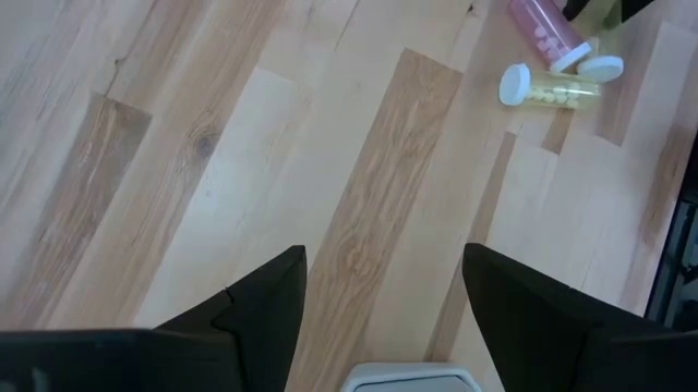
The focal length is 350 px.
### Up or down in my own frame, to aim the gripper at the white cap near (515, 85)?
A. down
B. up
B. up

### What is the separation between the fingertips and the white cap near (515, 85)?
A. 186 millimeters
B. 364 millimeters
A. 186 millimeters

